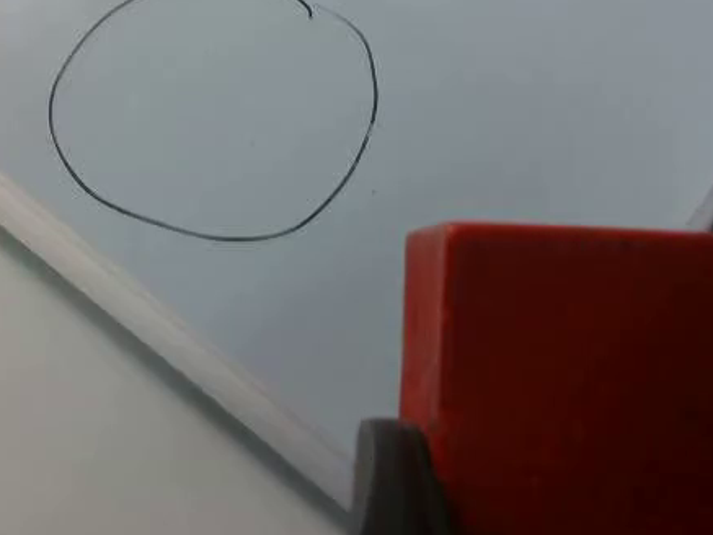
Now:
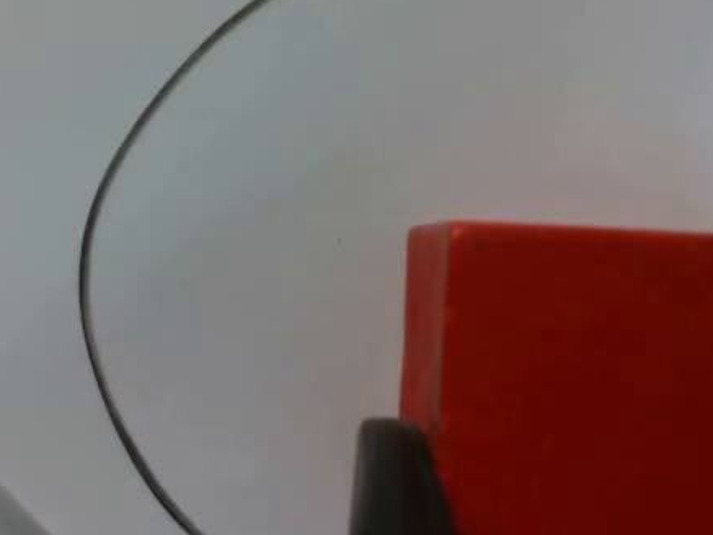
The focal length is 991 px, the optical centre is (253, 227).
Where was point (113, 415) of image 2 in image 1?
[63, 161]
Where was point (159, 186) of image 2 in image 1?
[76, 79]
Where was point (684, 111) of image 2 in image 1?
[269, 28]
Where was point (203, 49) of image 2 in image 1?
[91, 30]
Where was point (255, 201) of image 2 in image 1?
[113, 79]
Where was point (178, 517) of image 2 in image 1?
[89, 193]
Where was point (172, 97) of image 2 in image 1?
[80, 47]
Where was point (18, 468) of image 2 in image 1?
[27, 185]
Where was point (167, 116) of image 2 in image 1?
[78, 54]
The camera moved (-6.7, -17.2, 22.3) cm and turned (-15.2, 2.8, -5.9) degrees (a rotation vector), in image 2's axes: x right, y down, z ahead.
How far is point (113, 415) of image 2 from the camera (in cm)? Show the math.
In image 1: (63, 161)
Lens distortion: small
Corrected for the turn = (63, 161) rotated by (15.2, -2.8, 5.9) degrees = (22, -140)
Disparity in y = -140 - 415 = -555 px
Pixels from centre = -140 - 227 = -367 px
Depth = (focal length · move down - pixels from centre · move ahead) / disparity = (991 · (-17.2) - (-367) · 22.3) / (-555) = (-17045.2 - (-8184.1)) / (-555) = -8861.1 / (-555) = 16.0 cm
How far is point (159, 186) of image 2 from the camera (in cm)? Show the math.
In image 1: (76, 79)
Lens distortion: small
Corrected for the turn = (76, 79) rotated by (15.2, -2.8, 5.9) degrees = (41, -233)
Disparity in y = -233 - 186 = -419 px
Pixels from centre = -233 - 227 = -460 px
Depth = (focal length · move down - pixels from centre · move ahead) / disparity = (991 · (-17.2) - (-460) · 22.3) / (-419) = (-17045.2 - (-10258)) / (-419) = -6787.2 / (-419) = 16.2 cm
